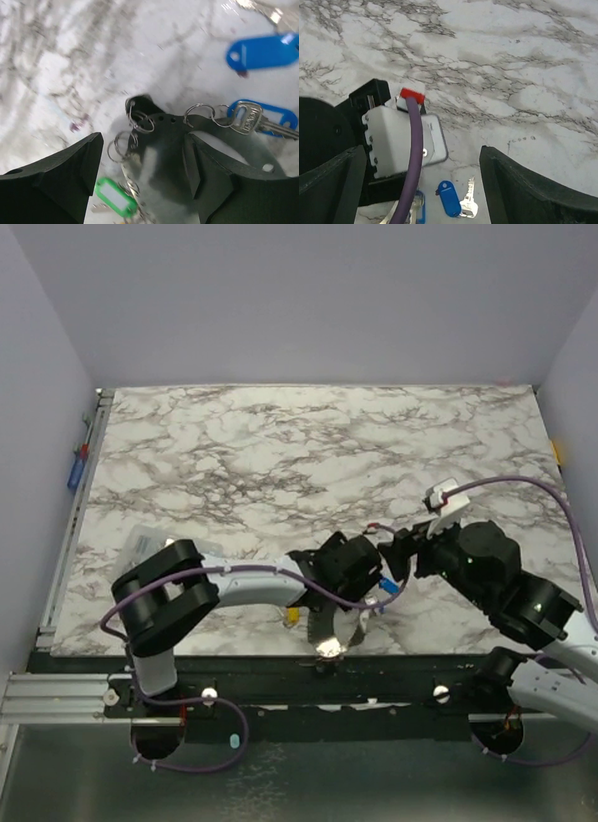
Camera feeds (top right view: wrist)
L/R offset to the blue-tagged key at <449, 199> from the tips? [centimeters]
3.1 cm right
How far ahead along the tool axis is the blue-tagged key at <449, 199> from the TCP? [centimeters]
roughly 5.8 cm
